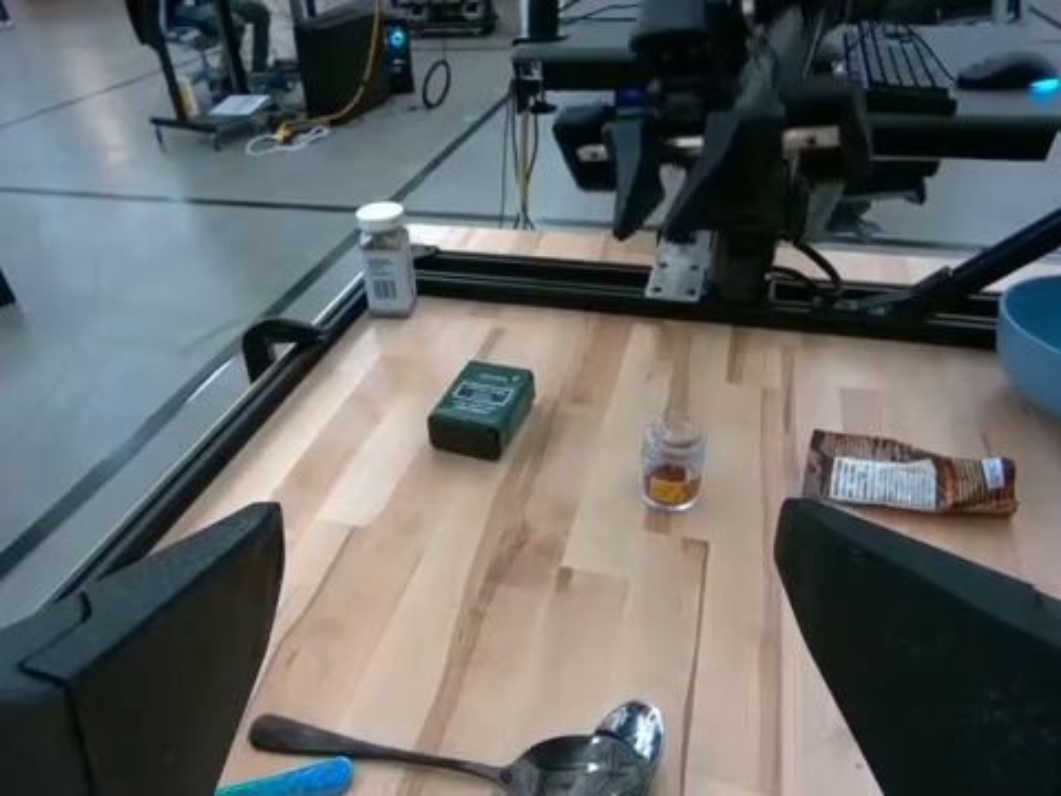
Need to know how long the small jar located at column 673, row 443 is before moving on. Use a full sentence. The maximum extent of the small jar located at column 673, row 443 is roughly 64 millimeters.
Of the small jar located at column 673, row 443 and the green box, which is a longer way from the camera? Use a full sentence. Of the two, the small jar located at column 673, row 443 and the green box, the farther is the green box.
what depth is the white bottle at
Tell me briefly. The scene depth at the white bottle is 696 millimeters.
how wide would u say the small jar located at column 673, row 443 is
Use a full sentence. In reality, the small jar located at column 673, row 443 is 39 millimeters wide.
